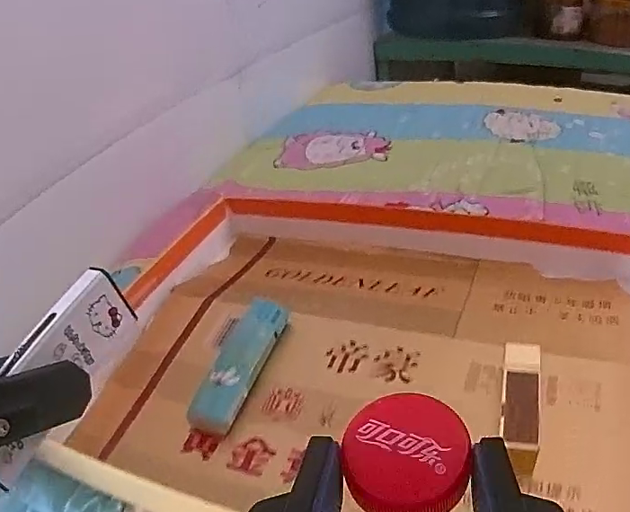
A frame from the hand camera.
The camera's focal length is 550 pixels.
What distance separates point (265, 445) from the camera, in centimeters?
24.5 centimeters
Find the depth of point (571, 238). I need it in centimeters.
31.3 centimeters
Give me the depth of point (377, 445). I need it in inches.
4.6 inches
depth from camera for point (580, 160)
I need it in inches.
18.8 inches
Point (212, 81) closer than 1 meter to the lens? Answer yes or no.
Yes
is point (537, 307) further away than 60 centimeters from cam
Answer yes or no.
No
